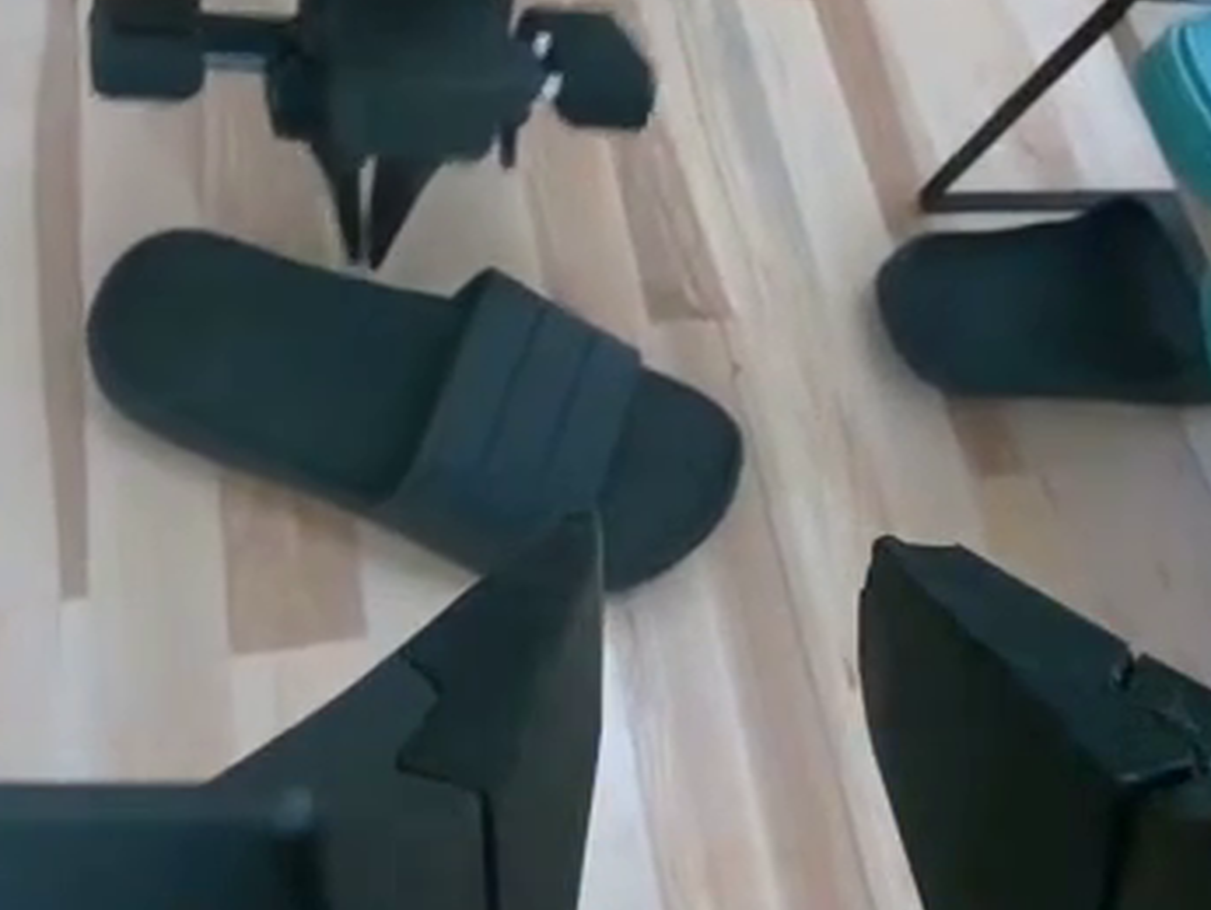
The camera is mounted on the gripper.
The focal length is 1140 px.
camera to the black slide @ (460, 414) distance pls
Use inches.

15.8 inches.

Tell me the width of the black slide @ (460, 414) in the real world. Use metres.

0.090 metres.

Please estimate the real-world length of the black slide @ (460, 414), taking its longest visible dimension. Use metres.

0.241 metres.

